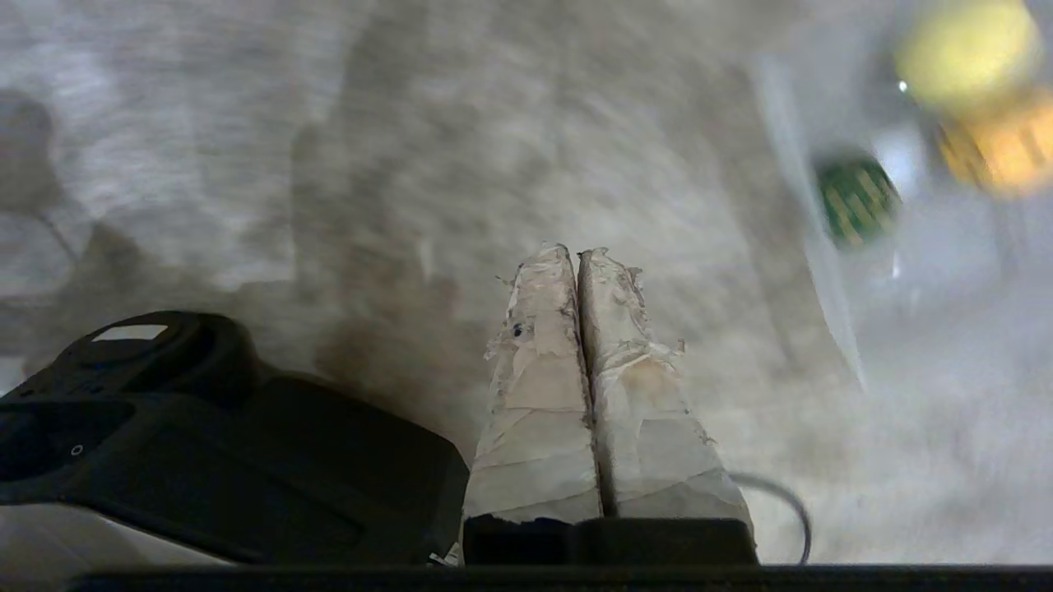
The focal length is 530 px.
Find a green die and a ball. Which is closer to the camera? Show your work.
Green die: at (855, 199), depth ≈ 40.9 cm
Ball: at (966, 52), depth ≈ 35.9 cm
Depths: 35.9 < 40.9
Answer: ball
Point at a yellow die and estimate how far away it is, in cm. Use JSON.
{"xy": [999, 148], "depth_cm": 38.6}
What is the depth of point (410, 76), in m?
0.378
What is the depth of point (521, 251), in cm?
43.7
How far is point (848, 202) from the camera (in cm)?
41.0
